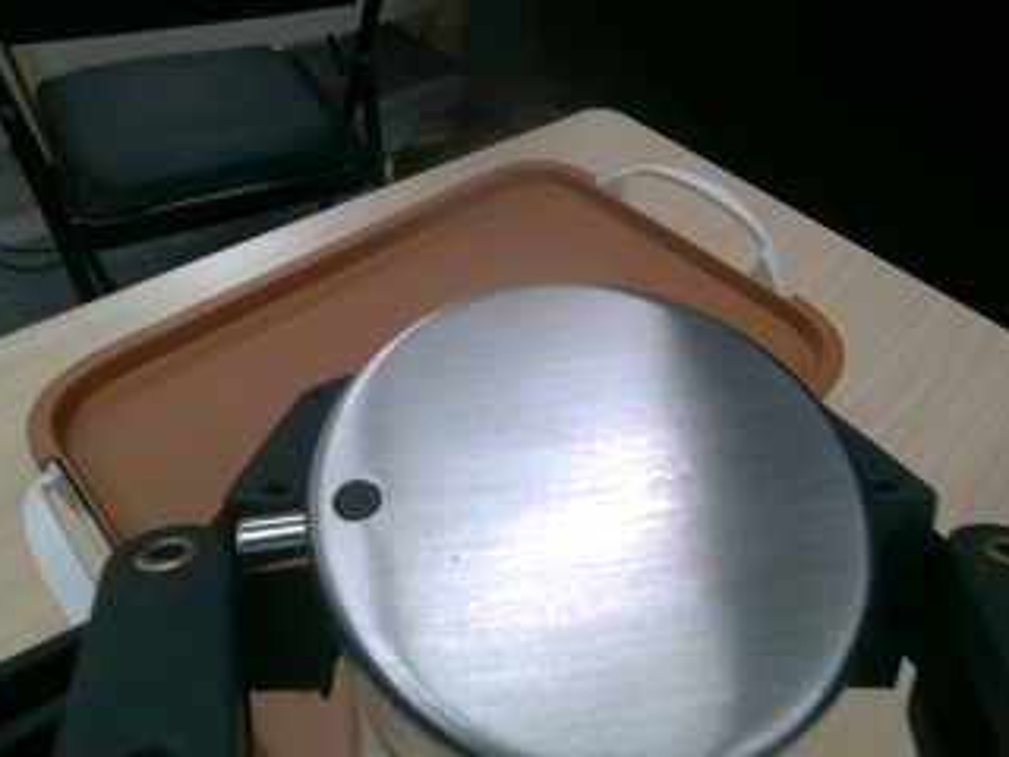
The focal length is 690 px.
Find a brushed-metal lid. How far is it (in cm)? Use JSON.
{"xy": [591, 531], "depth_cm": 7.0}
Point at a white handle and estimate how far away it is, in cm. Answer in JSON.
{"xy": [613, 181], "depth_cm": 31.7}
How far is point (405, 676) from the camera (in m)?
0.06
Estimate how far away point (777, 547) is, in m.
0.07
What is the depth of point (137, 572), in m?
0.07
